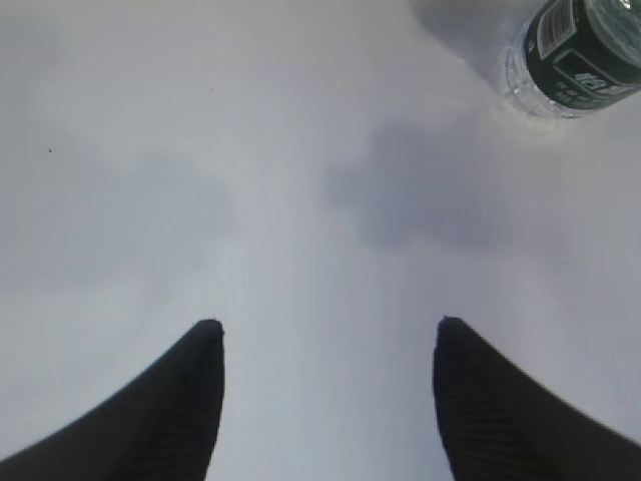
- Looking at the gripper, is the bottle @ (573,60) off to its left or its right?
- right
- The bottle @ (573,60) relative to the end effector axis, up/down, as seen from the wrist camera?
- up: 62 millimeters
- Robot, how far forward along the gripper's pointing direction is the bottle @ (573,60) from your fingertips?
- 120 millimeters
